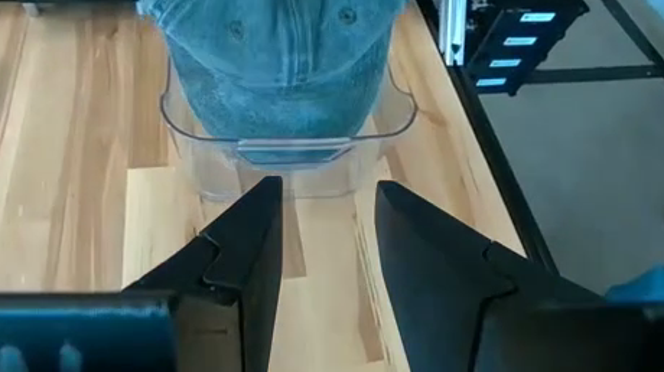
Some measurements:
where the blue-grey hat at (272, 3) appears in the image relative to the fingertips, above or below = above
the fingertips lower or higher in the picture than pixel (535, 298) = higher
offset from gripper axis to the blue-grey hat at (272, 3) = 23 mm left, 33 mm up
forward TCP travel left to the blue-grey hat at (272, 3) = 126 mm
